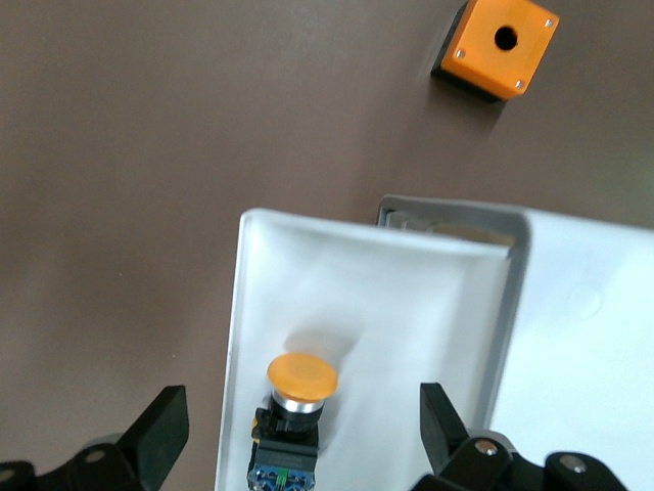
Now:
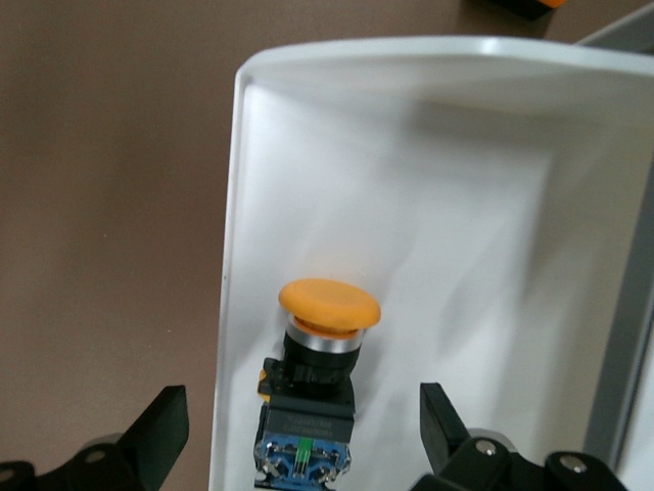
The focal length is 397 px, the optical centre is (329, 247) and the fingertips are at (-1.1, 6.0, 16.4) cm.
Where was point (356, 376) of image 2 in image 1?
[321, 421]
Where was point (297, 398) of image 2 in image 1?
[278, 441]
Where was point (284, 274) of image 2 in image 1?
[273, 348]
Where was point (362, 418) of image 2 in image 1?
[326, 450]
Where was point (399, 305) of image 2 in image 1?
[351, 375]
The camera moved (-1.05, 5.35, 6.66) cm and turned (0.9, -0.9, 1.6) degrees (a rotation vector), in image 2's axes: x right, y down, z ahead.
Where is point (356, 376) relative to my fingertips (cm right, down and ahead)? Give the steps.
Same point in image 1: (321, 421)
Lens distortion: small
Corrected for the turn = (321, 421) rotated by (-0.9, 0.9, -1.6) degrees = (332, 429)
Shift in y = 429 − 376 = 53 px
Pixels from centre = 429 − 247 = 182 px
Depth = (focal length × move down − pixels from centre × move ahead) ÷ shift = (397 × 5.35 − 182 × 6.66) ÷ 53 = (2123.95 − 1212.12) ÷ 53 = 911.83 ÷ 53 = 17.2 cm
Right of the camera = (x − centre x) × depth ÷ focal length = (356 − 329) × 17.2 ÷ 397 = 1.2 cm
Down from the camera = (y − centre y) × depth ÷ focal length = (376 − 247) × 17.2 ÷ 397 = 5.6 cm
From the fingertips = (right, down, depth) − fingertips = (1.2, 5.6, 17.2) − (-1.1, 6.0, 16.4) = (2.3, -0.4, 0.8) cm
Would closing now pinch that exact spot? maybe
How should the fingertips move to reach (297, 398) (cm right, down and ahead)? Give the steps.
Same point in image 1: (278, 441)
Lens distortion: small
Corrected for the turn = (278, 441) rotated by (-0.9, 0.9, -1.6) degrees = (290, 450)
Shift in y = 450 − 398 = 52 px
Pixels from centre = 450 − 247 = 203 px
Depth = (focal length × move down − pixels from centre × move ahead) ÷ shift = (397 × 5.35 − 203 × 6.66) ÷ 52 = (2123.95 − 1351.98) ÷ 52 = 771.97 ÷ 52 = 14.8 cm
Right of the camera = (x − centre x) × depth ÷ focal length = (297 − 329) × 14.8 ÷ 397 = -1.2 cm
Down from the camera = (y − centre y) × depth ÷ focal length = (398 − 247) × 14.8 ÷ 397 = 5.6 cm
From the fingertips = (right, down, depth) − fingertips = (-1.2, 5.6, 14.8) − (-1.1, 6.0, 16.4) = (-0.1, -0.4, -1.6) cm
Would closing now pinch that exact spot? yes
